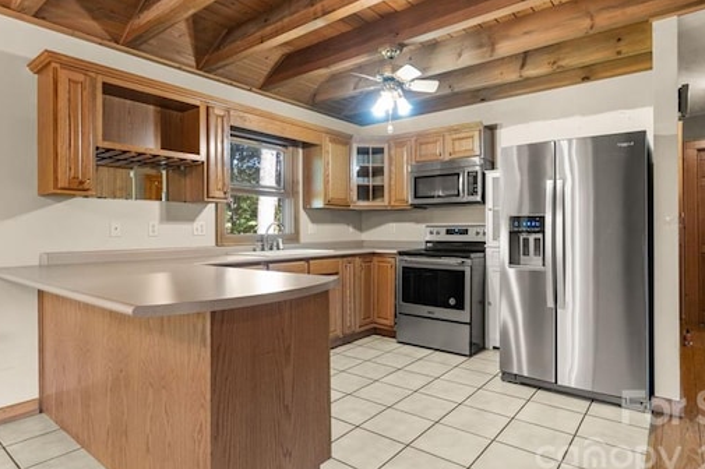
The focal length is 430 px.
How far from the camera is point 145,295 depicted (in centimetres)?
148

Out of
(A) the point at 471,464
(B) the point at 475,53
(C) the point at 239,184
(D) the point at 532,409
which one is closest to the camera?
(A) the point at 471,464

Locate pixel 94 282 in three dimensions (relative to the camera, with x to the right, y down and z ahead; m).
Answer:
(-1.13, 0.21, 1.88)

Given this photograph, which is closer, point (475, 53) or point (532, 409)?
point (532, 409)

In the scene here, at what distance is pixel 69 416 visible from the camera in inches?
93.9

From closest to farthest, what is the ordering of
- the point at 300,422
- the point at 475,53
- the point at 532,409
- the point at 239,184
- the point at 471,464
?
the point at 300,422 → the point at 471,464 → the point at 532,409 → the point at 475,53 → the point at 239,184

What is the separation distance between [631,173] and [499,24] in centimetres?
155

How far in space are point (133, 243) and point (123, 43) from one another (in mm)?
1449

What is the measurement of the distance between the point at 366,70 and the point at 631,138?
244cm

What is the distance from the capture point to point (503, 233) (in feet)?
10.6

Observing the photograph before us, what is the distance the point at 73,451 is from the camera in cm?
226

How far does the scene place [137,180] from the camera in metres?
3.24

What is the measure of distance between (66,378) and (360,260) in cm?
269

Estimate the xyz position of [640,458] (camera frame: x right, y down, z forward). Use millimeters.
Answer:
(1443, 1121, 2205)

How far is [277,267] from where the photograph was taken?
3.50 meters

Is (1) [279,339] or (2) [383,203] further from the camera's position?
(2) [383,203]

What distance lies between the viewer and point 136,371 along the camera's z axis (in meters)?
1.81

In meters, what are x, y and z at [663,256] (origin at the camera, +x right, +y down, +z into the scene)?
(1.96, 0.13, 2.72)

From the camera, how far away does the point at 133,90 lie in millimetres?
2857

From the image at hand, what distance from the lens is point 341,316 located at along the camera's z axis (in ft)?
13.7

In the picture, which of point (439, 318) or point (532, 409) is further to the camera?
point (439, 318)

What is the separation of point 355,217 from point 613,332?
3152 mm

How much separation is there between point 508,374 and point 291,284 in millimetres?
2259
